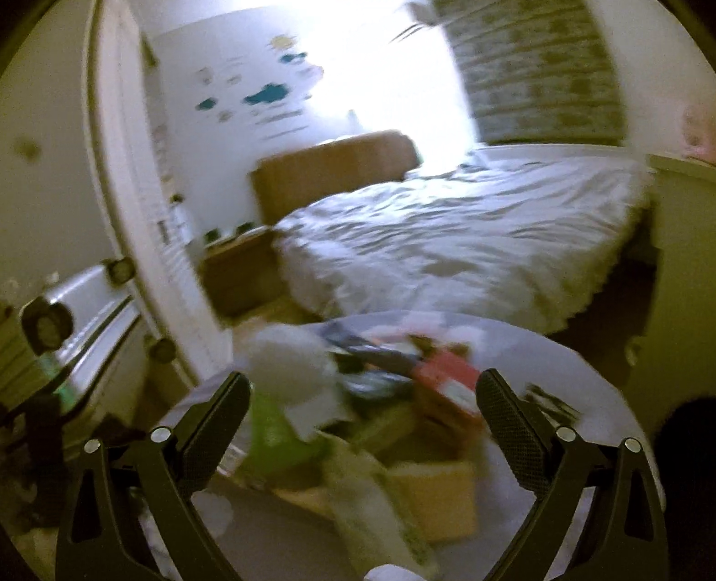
How far away does point x=354, y=96 sit from the point where this was shot? Reply in plain English.
Answer:
Looks like 224.8 cm.
Tell me how much more distant point x=430, y=453 is than point x=399, y=518. Reply in plain English.
Answer:
Estimated 6.7 cm.
Range to point x=319, y=439? Reply in plain English.
Answer:
Point x=319, y=439 sits about 19.1 cm away.
What's the z-distance of point x=275, y=508 from the camera? Reply in plain English.
Answer:
18.4 cm, roughly.
distance camera point x=151, y=473
Reply in plain English.
Answer:
The camera is 4.2 cm from point x=151, y=473.
What depth does the camera see point x=155, y=233 at? Reply in plain English.
Answer:
The depth is 95.8 cm.
Give an estimate of the distance between point x=354, y=96 and point x=399, y=518. Reply in plain English.
Answer:
~291.0 cm
